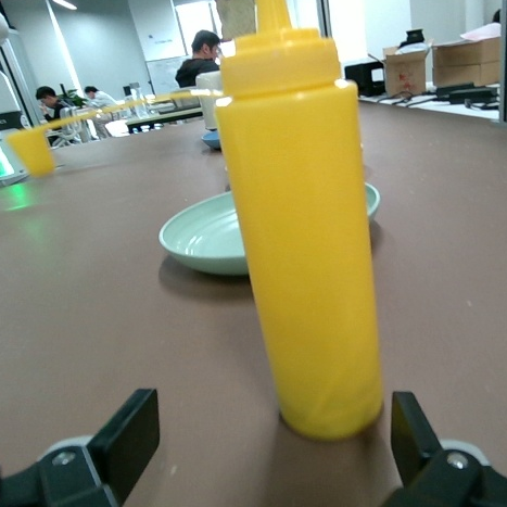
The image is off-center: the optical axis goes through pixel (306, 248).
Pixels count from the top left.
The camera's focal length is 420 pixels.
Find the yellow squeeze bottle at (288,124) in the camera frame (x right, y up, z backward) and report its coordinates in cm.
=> (-0.5, 3.4, -11.5)
